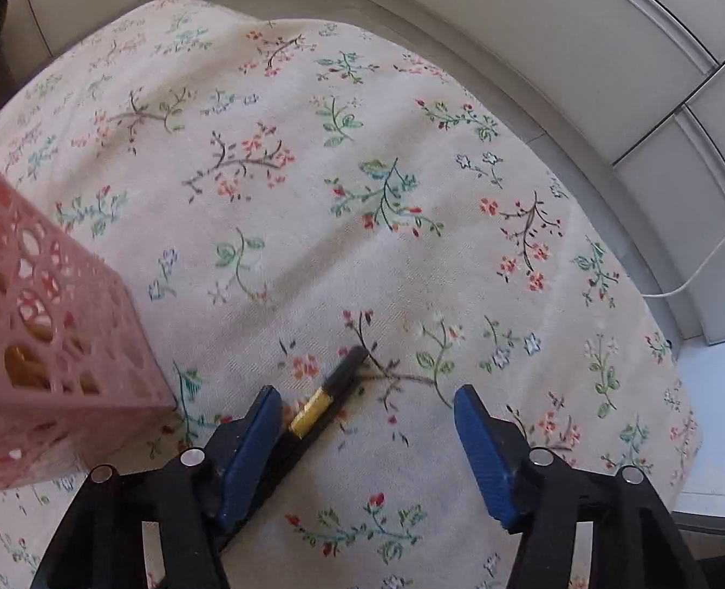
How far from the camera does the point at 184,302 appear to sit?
124 millimetres

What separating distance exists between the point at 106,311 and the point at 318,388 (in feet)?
0.279

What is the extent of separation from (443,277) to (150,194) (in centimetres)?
14.7

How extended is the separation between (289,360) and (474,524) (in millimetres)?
106

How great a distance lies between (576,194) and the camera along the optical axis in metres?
0.534

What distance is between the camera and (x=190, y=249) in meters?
0.131

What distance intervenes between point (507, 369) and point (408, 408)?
48 millimetres

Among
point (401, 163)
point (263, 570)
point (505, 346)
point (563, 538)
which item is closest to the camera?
point (563, 538)

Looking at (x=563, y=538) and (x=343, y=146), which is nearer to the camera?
(x=563, y=538)

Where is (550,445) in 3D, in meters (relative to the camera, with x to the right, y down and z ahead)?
(0.088, 0.070, 0.127)

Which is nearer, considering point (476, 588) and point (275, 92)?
point (476, 588)

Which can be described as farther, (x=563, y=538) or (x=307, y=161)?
(x=307, y=161)

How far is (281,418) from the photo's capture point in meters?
0.114

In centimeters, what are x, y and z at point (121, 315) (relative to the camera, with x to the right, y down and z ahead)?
(-9.3, 0.7, 10.4)

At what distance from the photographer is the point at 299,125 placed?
0.158 metres

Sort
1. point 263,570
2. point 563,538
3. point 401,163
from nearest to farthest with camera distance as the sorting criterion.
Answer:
point 563,538 < point 263,570 < point 401,163

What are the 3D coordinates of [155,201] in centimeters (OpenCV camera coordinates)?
(-10.0, -4.6, 13.5)

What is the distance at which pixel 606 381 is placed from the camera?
0.140 meters

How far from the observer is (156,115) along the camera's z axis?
14.7 cm

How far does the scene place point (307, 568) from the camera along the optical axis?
0.323 ft

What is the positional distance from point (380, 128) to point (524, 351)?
0.134 meters

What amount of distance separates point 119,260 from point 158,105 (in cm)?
10.0

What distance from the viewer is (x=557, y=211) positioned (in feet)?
0.538
